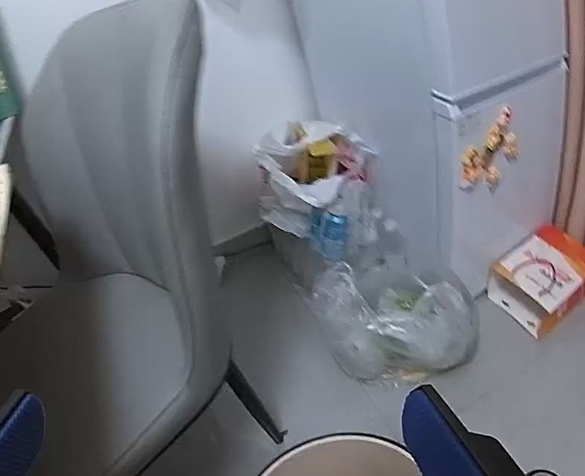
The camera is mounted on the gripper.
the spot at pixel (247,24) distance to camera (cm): 107
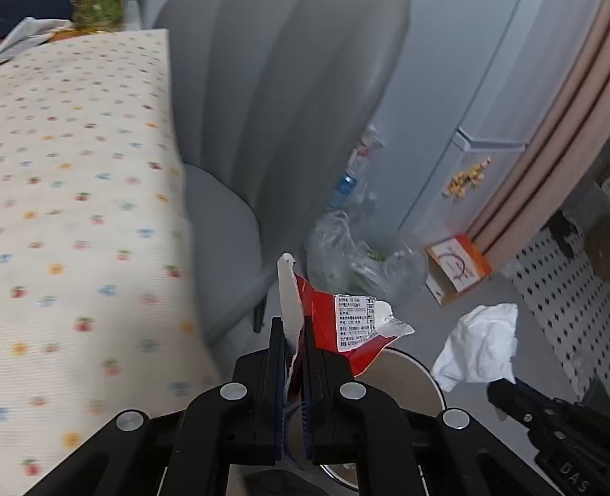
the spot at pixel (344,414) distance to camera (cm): 7
